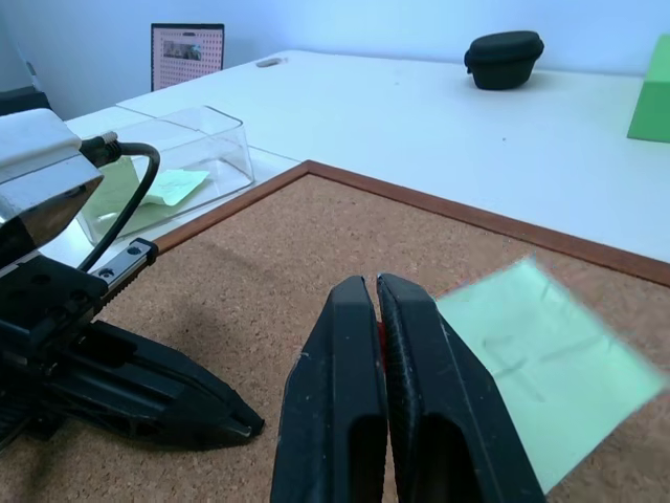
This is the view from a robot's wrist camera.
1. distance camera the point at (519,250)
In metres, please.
~0.232 metres
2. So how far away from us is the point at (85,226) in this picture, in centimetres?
~32.1 centimetres
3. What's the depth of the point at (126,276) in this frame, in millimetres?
~182 millimetres
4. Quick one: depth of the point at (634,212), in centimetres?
~26.8 centimetres
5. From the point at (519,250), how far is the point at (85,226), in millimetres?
~312 millimetres
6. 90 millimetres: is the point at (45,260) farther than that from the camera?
yes
